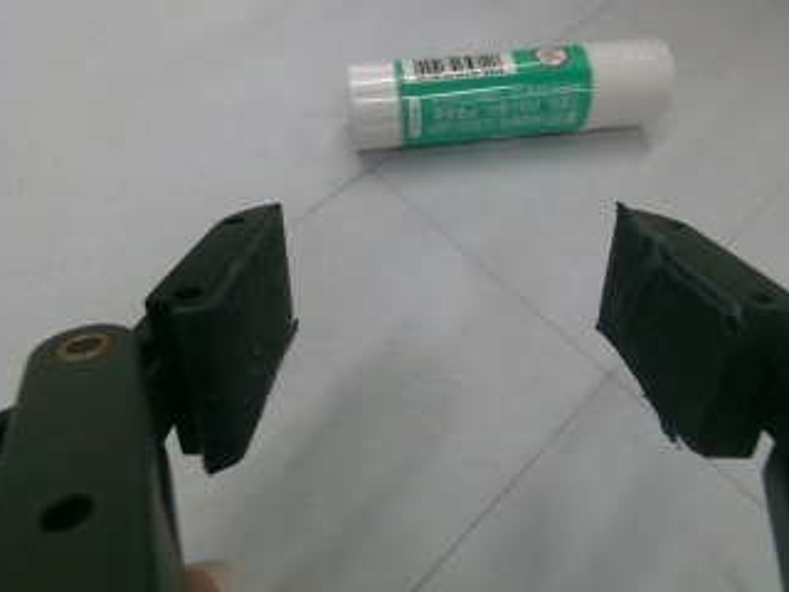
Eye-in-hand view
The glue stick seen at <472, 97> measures 23 mm across.
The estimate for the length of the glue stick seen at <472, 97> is 95 mm.
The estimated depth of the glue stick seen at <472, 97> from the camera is 153 mm.
